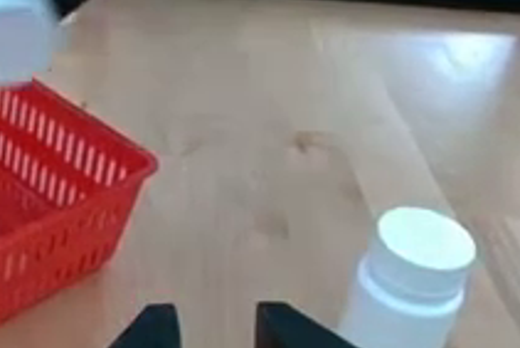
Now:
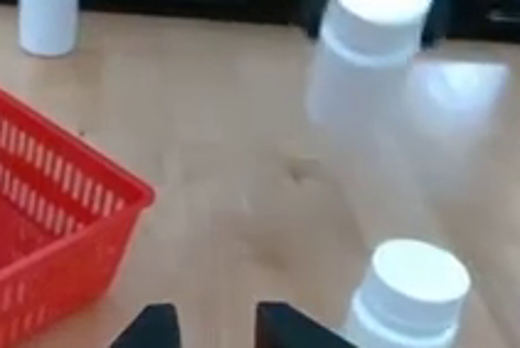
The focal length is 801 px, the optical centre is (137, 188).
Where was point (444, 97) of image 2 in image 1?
[450, 69]
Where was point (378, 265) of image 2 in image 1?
[383, 233]
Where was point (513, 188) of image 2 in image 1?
[519, 159]
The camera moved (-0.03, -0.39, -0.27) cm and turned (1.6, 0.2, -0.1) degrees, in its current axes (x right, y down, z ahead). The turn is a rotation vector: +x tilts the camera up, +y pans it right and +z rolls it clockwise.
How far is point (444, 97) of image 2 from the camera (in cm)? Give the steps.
In image 1: (450, 69)
Lens distortion: small
Corrected for the turn = (450, 69) rotated by (-1.6, -0.2, 0.1) degrees = (446, 92)
Parallax in y = 92 − 97 = -5 px, too small to triangulate
Depth by eye ≈ 57.2 cm
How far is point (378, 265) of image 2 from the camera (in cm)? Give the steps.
In image 1: (383, 233)
Lens distortion: small
Corrected for the turn = (383, 233) rotated by (-1.6, -0.2, 0.1) degrees = (380, 256)
Parallax in y = 256 − 265 = -9 px, too small to triangulate
Depth by eye ≈ 29.5 cm
